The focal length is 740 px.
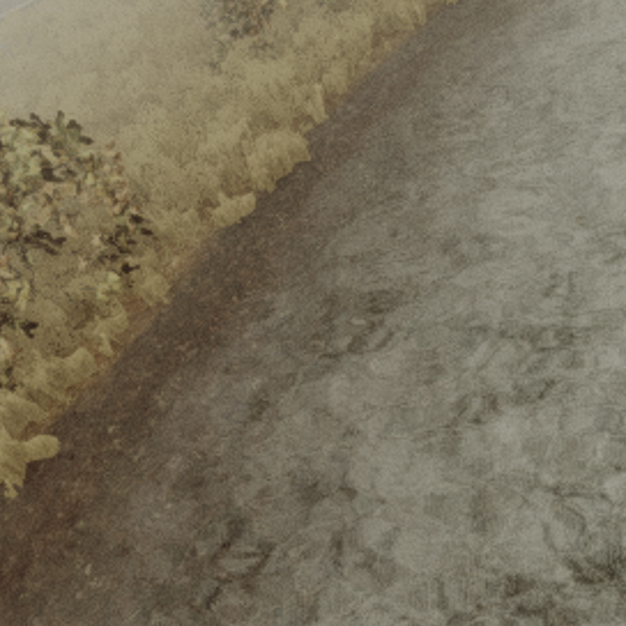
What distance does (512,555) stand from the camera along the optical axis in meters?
4.11

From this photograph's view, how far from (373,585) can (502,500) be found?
92 cm

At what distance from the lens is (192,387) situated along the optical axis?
6.09 metres

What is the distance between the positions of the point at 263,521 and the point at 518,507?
1.67m

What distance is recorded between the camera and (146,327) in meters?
6.91

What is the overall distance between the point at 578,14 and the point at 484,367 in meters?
4.88

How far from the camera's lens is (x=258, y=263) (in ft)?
22.8

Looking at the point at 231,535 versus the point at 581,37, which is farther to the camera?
the point at 581,37

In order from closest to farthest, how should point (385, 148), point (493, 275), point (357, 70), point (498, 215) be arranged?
point (493, 275)
point (498, 215)
point (385, 148)
point (357, 70)

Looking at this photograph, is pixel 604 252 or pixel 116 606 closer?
pixel 116 606

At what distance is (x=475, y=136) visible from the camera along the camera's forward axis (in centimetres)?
710

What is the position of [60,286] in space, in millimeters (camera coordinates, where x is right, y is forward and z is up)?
(-2443, 7211, 250)

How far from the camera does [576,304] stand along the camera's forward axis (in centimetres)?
520

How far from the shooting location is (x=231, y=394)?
19.2 feet

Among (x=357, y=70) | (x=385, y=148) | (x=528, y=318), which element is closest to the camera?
(x=528, y=318)

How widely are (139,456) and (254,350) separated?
1.24 metres

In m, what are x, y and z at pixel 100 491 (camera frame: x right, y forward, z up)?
(-1.63, 5.65, -1.37)

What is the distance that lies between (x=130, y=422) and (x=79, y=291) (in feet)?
5.34

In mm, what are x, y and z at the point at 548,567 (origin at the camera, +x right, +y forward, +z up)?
(1297, 3991, -1397)

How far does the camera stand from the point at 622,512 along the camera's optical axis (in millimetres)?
4051

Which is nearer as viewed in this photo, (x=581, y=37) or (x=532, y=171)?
(x=532, y=171)

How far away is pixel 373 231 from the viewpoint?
6.66 meters

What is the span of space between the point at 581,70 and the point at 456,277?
291cm
